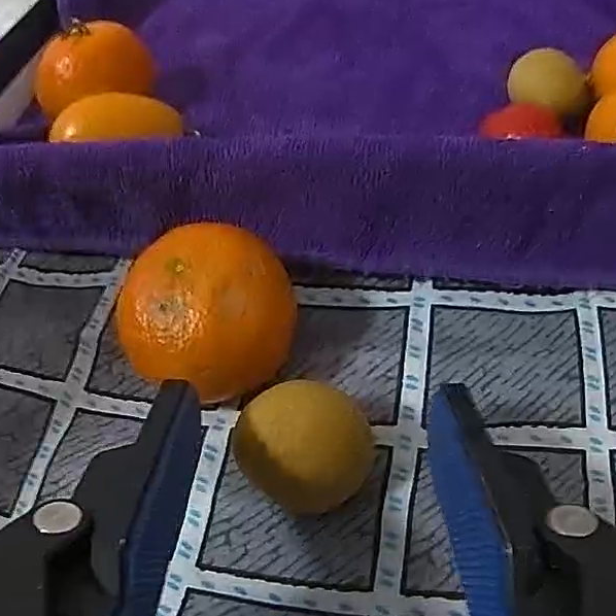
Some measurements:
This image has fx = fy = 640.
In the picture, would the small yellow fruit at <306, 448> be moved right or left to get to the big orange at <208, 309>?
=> left
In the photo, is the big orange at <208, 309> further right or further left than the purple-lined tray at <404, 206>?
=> left
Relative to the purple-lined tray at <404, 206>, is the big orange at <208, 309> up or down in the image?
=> down
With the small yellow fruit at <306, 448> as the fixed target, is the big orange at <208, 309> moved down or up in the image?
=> down
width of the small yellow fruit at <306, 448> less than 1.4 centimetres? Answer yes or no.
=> no
